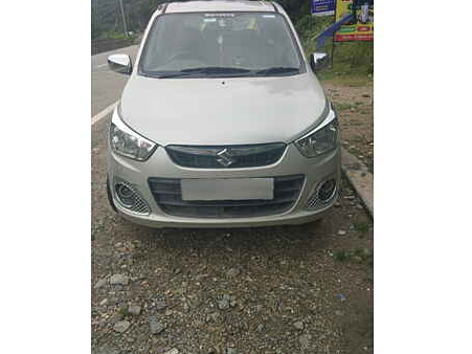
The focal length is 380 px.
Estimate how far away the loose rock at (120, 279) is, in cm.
187.3
